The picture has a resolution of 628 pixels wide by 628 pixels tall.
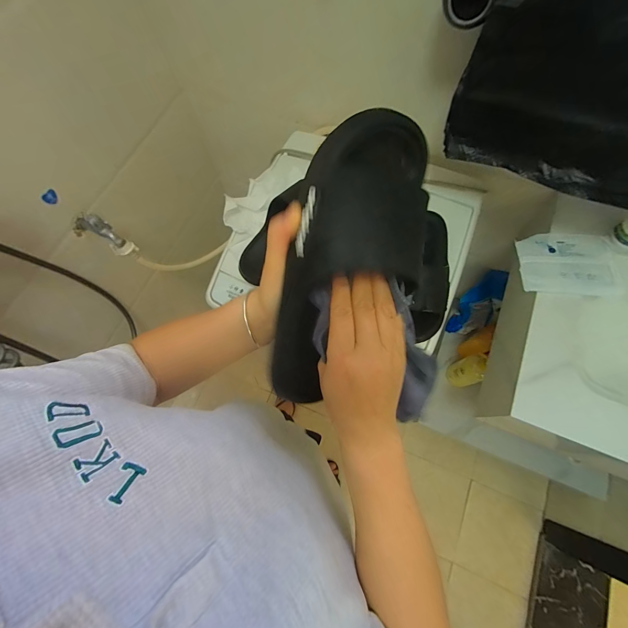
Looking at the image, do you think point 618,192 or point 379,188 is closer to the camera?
point 379,188

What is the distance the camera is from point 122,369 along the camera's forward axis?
319 millimetres

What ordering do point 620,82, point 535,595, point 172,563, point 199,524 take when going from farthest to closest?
point 535,595, point 620,82, point 199,524, point 172,563

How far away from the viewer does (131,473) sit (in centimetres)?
19.8

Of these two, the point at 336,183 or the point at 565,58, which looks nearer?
the point at 336,183

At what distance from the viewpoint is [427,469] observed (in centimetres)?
132.5

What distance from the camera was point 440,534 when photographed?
121.1 cm

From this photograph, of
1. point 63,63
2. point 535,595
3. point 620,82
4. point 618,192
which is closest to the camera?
point 620,82

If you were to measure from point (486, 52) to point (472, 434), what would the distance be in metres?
1.043

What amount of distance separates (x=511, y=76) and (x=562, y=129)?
0.333ft

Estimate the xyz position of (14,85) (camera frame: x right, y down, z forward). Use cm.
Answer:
(-48.1, -36.7, 50.1)

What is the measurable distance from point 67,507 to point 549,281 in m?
0.741

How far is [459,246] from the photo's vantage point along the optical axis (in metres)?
0.630

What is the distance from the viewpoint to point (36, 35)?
1.555 ft

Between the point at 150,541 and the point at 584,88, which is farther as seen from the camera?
the point at 584,88

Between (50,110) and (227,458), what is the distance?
2.327 ft

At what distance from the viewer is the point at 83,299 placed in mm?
761

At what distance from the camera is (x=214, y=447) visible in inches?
9.15

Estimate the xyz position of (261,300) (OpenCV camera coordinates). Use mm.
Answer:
(-51, -13, 304)

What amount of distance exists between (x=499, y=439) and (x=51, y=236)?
1339mm

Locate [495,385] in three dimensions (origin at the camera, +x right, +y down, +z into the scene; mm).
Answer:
(378, 148, 648)

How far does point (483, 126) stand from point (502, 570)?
1.532m

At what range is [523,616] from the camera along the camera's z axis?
3.720ft
